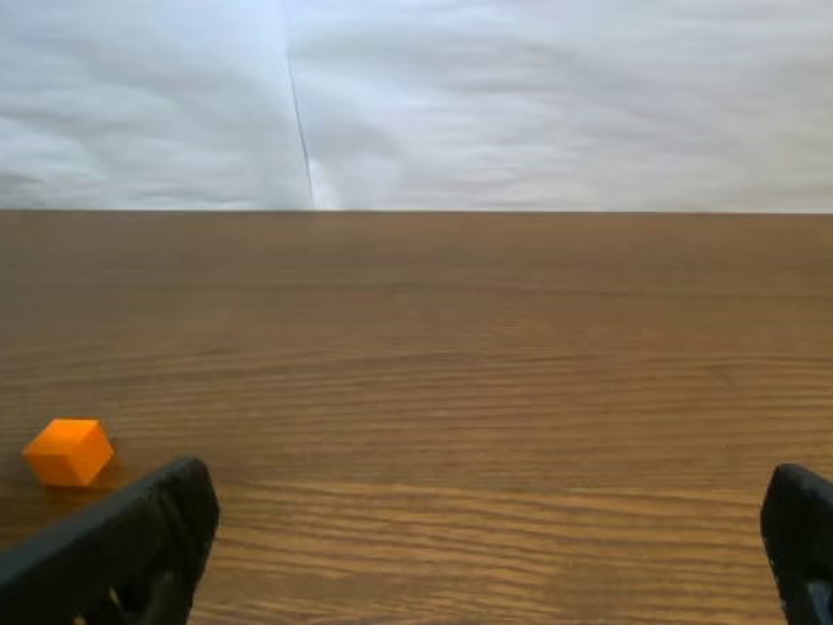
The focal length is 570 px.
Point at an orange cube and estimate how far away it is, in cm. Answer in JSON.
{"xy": [68, 450], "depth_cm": 30.8}
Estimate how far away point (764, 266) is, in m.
0.53
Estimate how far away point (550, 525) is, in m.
0.29
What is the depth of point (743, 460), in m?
0.33
